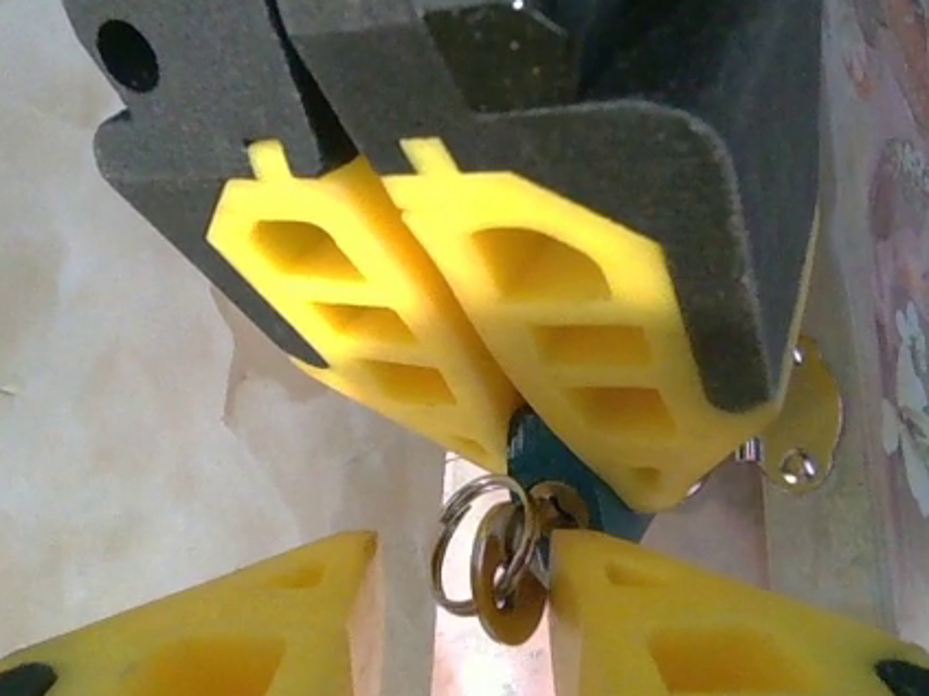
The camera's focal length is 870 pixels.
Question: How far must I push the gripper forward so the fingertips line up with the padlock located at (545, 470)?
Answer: 0.7 cm

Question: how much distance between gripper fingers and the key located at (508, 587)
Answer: 0.6 cm

